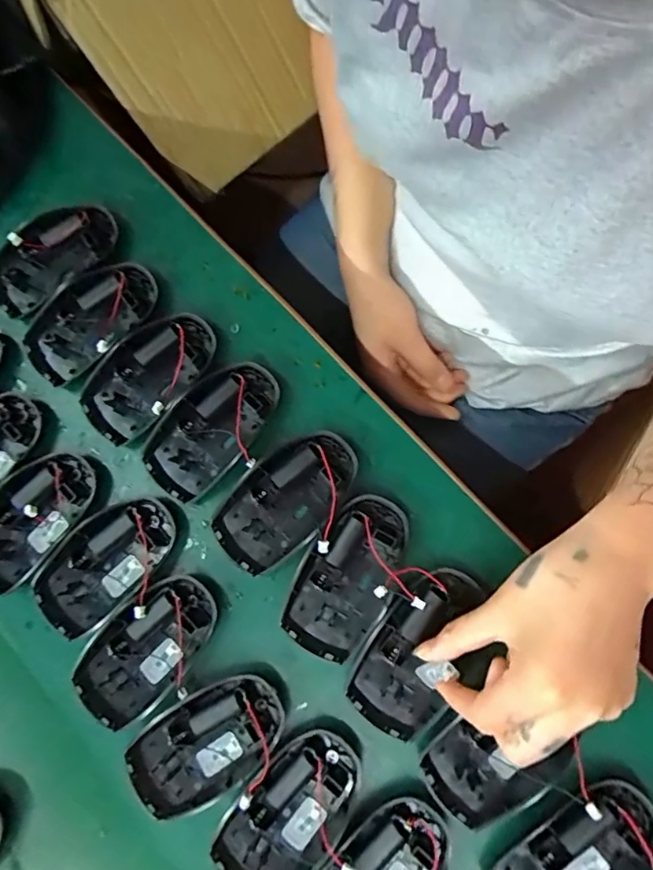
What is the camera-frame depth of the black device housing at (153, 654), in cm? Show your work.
Edges: (204, 586), (89, 712)
Physical size parallel to the image plane: about 10.9 cm
Apparent size = sqrt((204 - 89)^2 + (712 - 586)^2) = 171 px
Focal length: about 520 px
Depth = focal length * physical size / apparent size = 520 * 10.9 / 171 = 33.1 cm
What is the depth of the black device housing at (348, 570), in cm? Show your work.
Edges: (392, 501), (309, 652)
Physical size parallel to the image plane: about 11.0 cm
Apparent size = sqrt((392 - 309)^2 + (652 - 501)^2) = 172 px
Depth = focal length * physical size / apparent size = 520 * 11.0 / 172 = 33.3 cm
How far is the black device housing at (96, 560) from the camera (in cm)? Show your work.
Edges: (44, 616), (164, 506)
Physical size parallel to the image plane: about 10.8 cm
Apparent size = sqrt((164 - 44)^2 + (616 - 506)^2) = 163 px
Depth = focal length * physical size / apparent size = 520 * 10.8 / 163 = 34.5 cm
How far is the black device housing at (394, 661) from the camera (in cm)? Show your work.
Edges: (459, 571), (379, 730)
Physical size parallel to the image plane: about 11.0 cm
Apparent size = sqrt((459 - 379)^2 + (730 - 571)^2) = 178 px
Depth = focal length * physical size / apparent size = 520 * 11.0 / 178 = 32.1 cm
